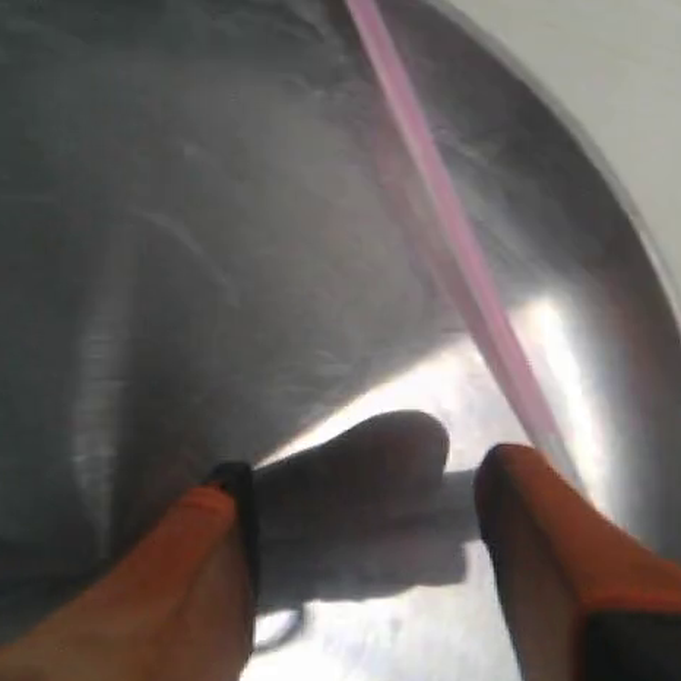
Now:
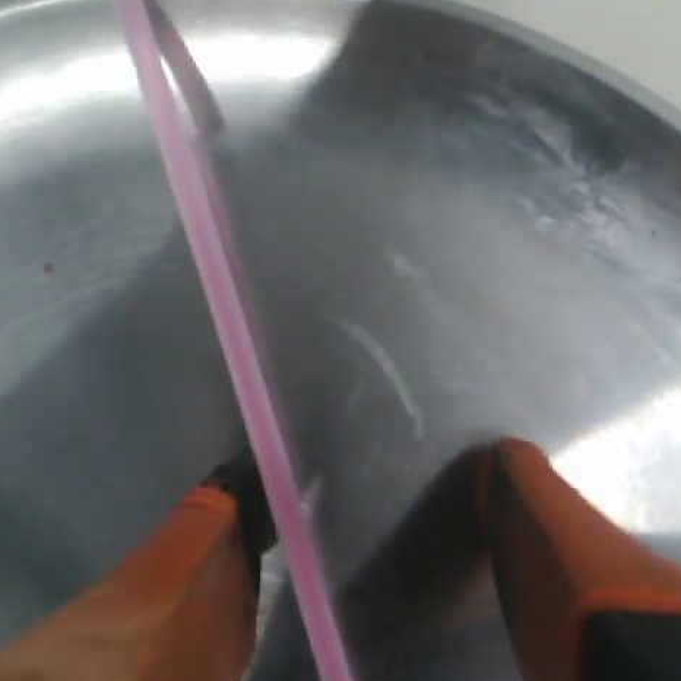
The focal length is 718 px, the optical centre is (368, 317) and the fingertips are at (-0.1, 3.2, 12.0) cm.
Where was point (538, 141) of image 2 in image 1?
[298, 19]
